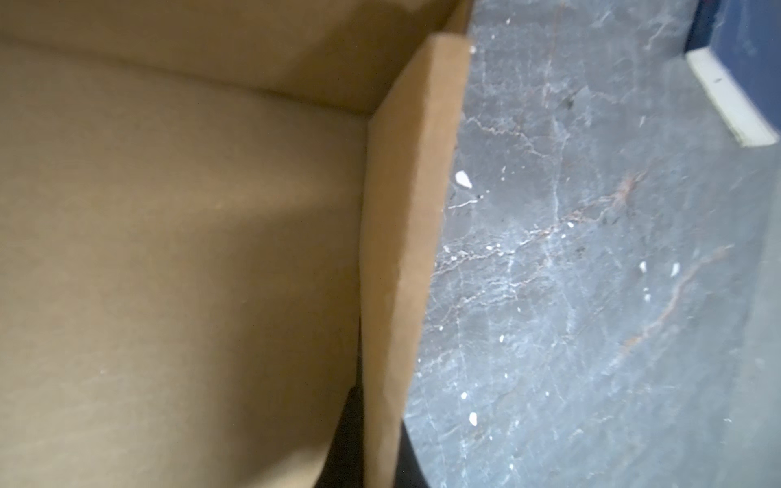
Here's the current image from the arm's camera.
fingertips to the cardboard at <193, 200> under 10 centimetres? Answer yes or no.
yes
